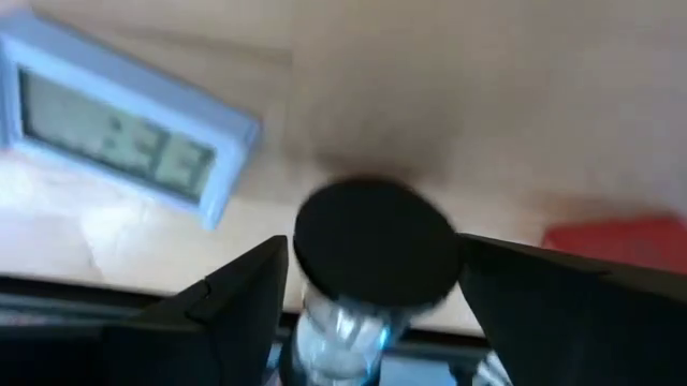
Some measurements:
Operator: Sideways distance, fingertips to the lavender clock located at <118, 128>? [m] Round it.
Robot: 0.07 metres left
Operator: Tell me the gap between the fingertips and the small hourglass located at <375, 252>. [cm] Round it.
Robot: 2 centimetres
